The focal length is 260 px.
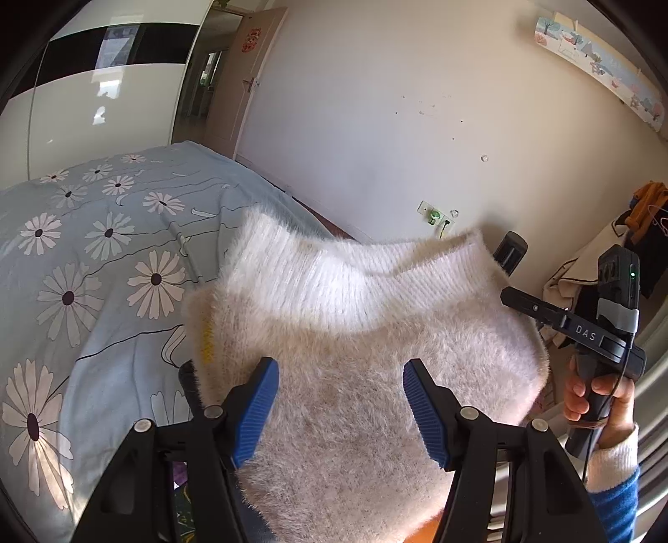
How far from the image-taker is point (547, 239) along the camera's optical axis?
3.996ft

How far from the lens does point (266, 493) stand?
7.9 centimetres

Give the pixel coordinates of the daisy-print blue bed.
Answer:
(84, 251)

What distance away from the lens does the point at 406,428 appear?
0.119 m

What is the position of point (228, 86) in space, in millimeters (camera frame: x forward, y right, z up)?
(2128, -1294, 2472)

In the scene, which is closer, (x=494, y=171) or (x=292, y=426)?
(x=292, y=426)

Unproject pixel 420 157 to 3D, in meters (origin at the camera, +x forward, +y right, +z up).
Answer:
(1.512, 0.562, 0.920)

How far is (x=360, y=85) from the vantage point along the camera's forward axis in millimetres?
1501

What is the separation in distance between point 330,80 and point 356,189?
1026 millimetres

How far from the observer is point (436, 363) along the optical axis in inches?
6.22

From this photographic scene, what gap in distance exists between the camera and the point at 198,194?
733 millimetres

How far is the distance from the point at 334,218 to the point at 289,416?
6.947 ft

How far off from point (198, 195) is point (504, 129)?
1697mm

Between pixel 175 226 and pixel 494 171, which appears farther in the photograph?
pixel 494 171

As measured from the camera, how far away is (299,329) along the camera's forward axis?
0.463ft

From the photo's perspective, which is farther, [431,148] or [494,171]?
[431,148]

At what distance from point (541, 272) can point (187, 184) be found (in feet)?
6.529

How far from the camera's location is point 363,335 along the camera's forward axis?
0.525 feet
